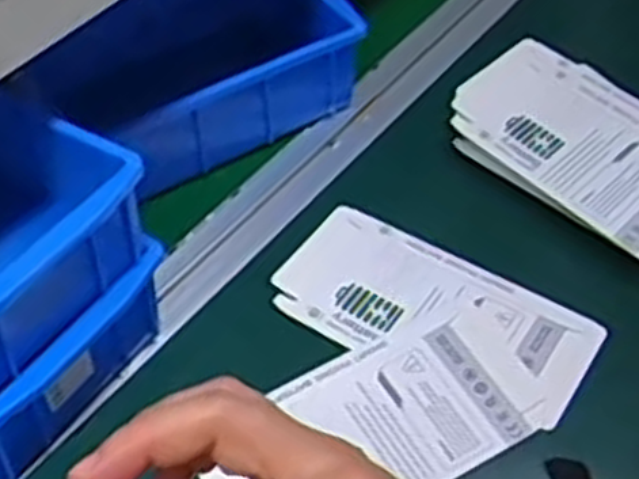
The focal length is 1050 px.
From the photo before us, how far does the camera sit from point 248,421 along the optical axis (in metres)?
0.324

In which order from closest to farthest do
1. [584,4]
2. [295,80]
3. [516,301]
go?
1. [516,301]
2. [295,80]
3. [584,4]

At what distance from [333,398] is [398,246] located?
109 mm

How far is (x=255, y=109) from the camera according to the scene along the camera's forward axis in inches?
25.30

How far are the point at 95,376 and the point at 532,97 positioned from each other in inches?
12.27

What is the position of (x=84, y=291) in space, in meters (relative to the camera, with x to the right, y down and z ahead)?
(-0.108, 0.024, 0.492)

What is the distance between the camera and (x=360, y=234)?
23.81 inches

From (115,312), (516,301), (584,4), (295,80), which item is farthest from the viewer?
(584,4)

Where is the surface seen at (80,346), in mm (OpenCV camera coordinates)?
(-110, 50, 495)

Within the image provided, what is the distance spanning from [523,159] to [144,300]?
240mm

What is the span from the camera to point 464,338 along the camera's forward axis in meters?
0.551

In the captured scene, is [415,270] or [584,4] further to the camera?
[584,4]

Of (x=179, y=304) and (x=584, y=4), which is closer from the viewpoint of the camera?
(x=179, y=304)

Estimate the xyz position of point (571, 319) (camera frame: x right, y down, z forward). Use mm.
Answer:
(137, 43, 560)

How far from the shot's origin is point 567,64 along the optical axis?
667 millimetres

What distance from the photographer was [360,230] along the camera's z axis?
1.990 feet

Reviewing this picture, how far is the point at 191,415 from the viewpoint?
0.319 metres

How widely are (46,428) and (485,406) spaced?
0.213 meters

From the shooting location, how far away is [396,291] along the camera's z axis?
57.7 cm

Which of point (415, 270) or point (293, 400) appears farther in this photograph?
point (415, 270)

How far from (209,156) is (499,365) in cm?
22.0

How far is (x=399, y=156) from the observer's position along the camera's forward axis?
0.652 metres

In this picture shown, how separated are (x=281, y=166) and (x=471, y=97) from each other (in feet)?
0.415
